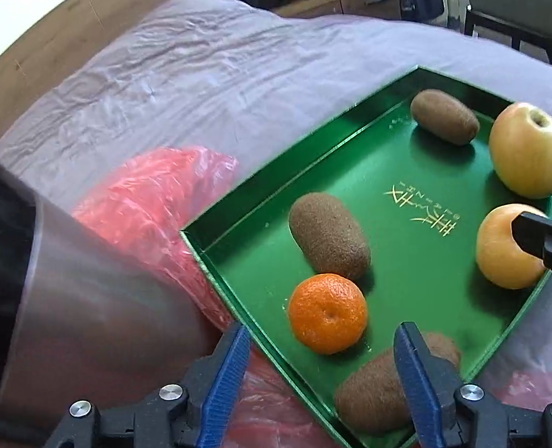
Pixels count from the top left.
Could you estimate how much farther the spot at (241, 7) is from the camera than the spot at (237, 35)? 0.329 meters
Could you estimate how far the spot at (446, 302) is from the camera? 0.173 meters
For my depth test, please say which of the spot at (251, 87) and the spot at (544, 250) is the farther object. The spot at (251, 87)
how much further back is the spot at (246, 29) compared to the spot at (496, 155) 0.598 meters
